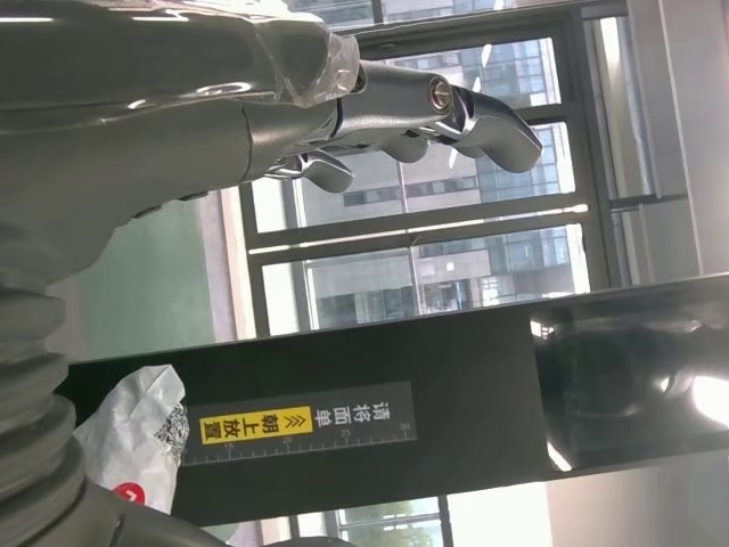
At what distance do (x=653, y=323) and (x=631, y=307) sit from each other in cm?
2.2

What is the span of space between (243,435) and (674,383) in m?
0.360

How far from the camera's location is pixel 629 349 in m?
0.383

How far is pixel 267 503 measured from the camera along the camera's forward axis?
419mm

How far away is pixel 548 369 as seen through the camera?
0.390 meters

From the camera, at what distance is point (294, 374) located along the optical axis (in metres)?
0.418

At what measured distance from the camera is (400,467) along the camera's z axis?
403 millimetres

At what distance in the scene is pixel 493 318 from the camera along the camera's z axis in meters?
0.397

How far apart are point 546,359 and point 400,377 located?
121 millimetres

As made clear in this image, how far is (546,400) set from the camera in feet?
1.277

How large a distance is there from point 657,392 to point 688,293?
0.280ft

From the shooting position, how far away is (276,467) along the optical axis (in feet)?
1.373

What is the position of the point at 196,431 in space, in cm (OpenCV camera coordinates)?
(-14.0, 13.3, 42.9)

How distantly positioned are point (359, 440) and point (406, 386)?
0.059 metres

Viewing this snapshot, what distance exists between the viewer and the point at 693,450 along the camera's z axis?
37.4cm

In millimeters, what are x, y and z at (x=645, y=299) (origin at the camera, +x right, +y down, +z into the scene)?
(232, 21, 384)

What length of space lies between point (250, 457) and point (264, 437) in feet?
0.071

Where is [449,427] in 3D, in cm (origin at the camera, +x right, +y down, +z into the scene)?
(7.0, 12.7, 39.9)
